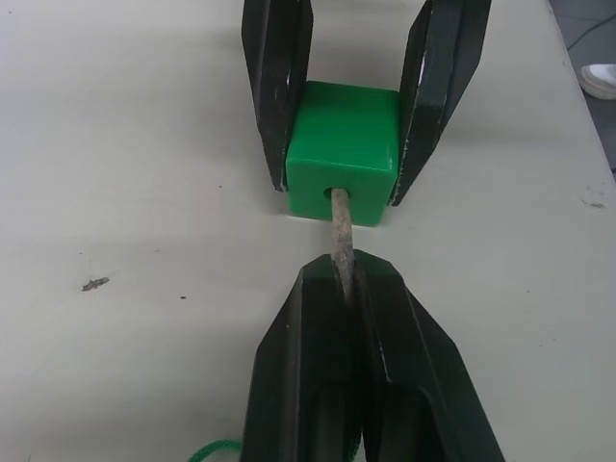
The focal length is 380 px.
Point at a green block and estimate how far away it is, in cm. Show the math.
Pixel: (345, 150)
Edge pixels: (289, 147), (398, 160)
Size in the image = sqrt((398 - 289)**2 + (160 - 147)**2) = 110 px
Real size ~ 2.7 cm
Depth = focal length * real size / size in the image = 380 * 2.7 / 110 = 9.3 cm
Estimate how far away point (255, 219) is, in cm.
11.5
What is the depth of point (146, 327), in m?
0.099
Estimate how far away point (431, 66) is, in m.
0.088
